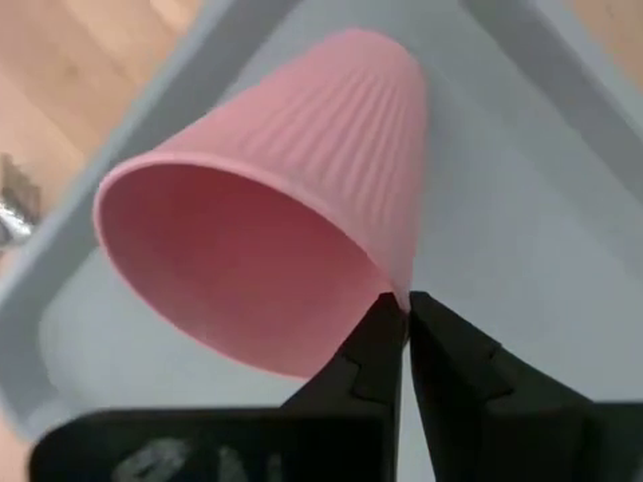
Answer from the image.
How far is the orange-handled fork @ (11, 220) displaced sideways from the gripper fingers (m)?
Left by 0.208 meters
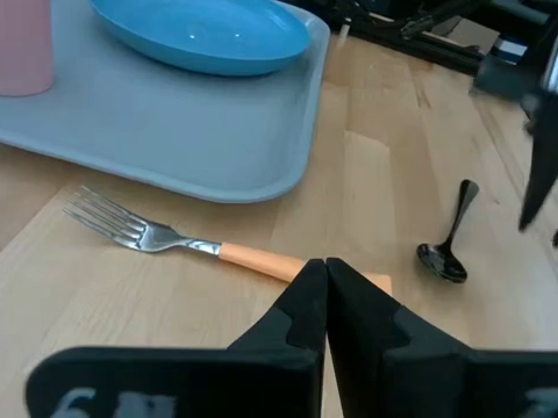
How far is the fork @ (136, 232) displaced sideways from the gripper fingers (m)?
Left by 0.102 meters
